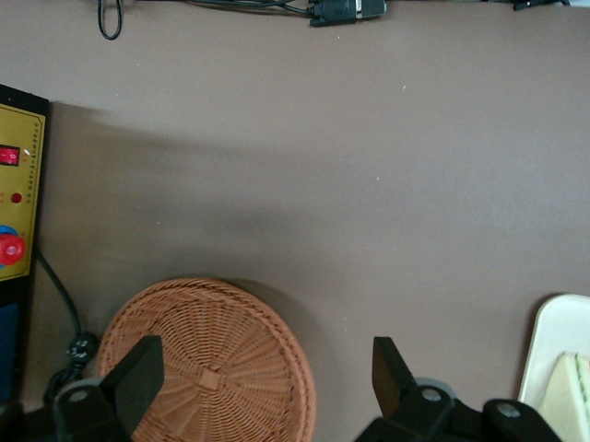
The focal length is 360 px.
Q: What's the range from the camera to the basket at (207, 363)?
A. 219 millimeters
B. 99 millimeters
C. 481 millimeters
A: C.
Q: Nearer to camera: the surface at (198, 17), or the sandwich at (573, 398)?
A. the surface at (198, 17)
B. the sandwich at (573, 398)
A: B.
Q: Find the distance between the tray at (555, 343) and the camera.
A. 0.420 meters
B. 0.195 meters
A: A.
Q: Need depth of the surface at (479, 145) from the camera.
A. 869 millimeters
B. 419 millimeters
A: B.
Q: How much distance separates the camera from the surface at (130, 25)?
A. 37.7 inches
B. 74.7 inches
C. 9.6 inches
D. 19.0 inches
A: D.
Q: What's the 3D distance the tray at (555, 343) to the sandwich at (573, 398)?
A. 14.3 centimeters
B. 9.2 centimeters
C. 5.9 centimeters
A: C.
